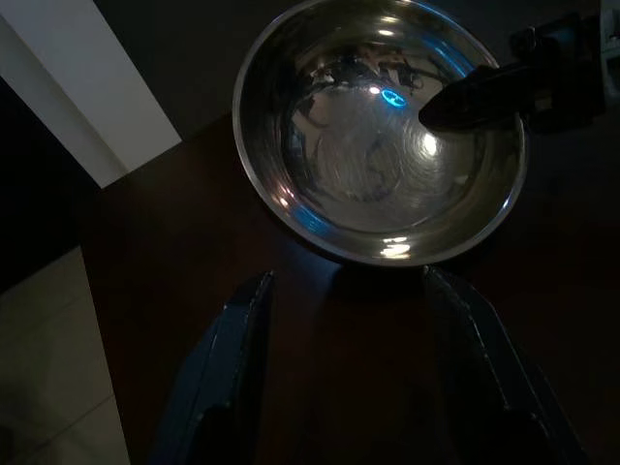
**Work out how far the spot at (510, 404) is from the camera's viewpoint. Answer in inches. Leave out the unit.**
2.5

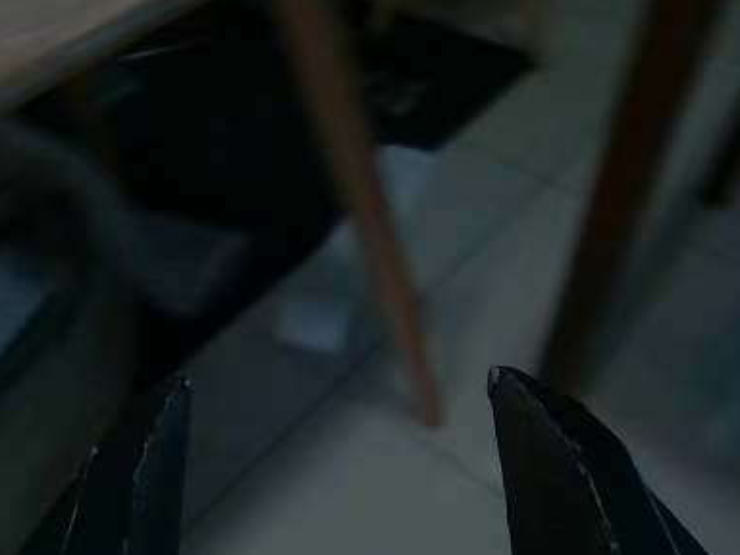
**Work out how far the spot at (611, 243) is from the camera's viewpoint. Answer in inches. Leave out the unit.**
29.7

